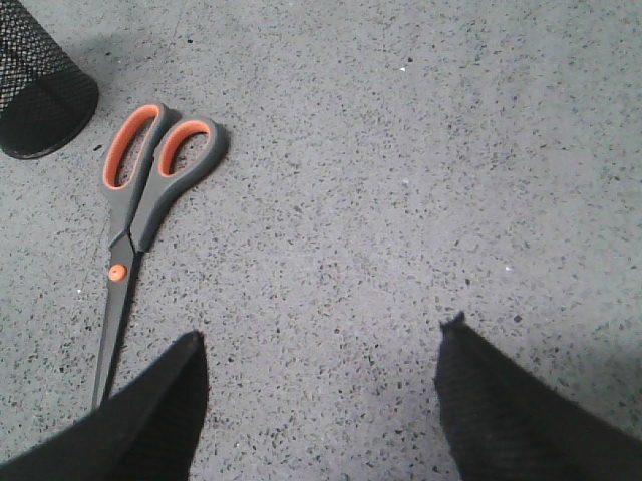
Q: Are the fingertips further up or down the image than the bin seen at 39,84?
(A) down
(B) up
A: A
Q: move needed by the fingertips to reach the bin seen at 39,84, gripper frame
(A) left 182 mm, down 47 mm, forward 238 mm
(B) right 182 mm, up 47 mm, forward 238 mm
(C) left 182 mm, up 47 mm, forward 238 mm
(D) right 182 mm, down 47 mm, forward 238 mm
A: C
